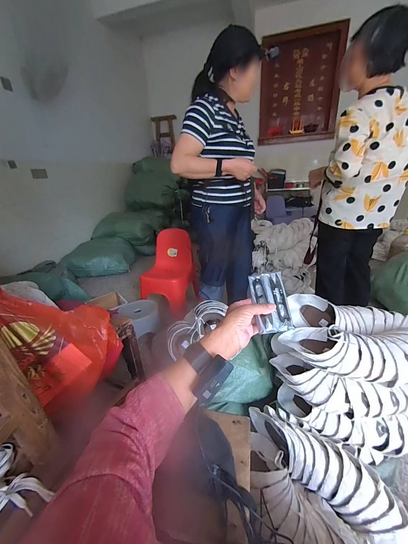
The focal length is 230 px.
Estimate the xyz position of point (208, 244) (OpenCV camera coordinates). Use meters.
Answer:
(0.025, -0.144, 1.207)

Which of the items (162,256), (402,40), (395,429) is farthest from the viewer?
(162,256)

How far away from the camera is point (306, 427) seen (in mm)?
811

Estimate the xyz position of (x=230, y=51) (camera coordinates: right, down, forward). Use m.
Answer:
(0.112, -0.945, 0.978)

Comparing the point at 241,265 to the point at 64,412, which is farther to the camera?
the point at 241,265

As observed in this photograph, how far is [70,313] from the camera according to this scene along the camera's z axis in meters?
0.67

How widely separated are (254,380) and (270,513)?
37.8 centimetres

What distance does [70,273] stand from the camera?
2.32 meters

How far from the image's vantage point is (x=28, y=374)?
56.8cm

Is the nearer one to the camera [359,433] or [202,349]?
[202,349]

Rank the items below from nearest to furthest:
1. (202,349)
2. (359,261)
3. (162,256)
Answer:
1. (202,349)
2. (359,261)
3. (162,256)

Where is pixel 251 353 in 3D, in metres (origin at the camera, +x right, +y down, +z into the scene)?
(0.212, 0.361, 1.007)

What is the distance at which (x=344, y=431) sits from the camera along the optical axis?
29.93 inches

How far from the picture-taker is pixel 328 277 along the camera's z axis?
1.19 metres

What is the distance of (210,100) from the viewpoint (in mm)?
1032

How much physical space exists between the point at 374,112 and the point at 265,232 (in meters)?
1.12

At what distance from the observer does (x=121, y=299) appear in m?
1.78

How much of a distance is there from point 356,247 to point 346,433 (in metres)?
0.79

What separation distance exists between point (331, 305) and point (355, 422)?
0.39 meters

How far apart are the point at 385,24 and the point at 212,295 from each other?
1340 millimetres

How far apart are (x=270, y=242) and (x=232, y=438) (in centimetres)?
138.9

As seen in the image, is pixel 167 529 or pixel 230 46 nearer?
pixel 167 529

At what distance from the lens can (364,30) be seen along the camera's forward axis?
884 mm
